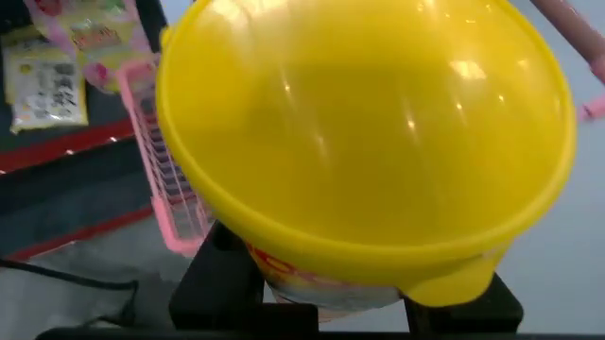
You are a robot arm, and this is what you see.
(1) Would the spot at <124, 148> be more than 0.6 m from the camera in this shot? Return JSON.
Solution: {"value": true}
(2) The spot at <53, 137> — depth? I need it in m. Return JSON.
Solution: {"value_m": 0.630}
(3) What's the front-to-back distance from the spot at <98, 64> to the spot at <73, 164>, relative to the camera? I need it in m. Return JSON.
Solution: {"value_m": 0.391}
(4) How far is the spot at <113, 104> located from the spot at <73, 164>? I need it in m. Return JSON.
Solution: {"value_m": 0.474}
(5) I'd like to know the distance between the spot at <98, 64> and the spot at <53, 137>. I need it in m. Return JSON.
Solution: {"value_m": 0.179}
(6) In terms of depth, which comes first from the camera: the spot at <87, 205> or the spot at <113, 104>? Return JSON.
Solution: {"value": "spot at <113, 104>"}
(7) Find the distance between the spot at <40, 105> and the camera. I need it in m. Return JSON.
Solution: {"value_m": 0.625}
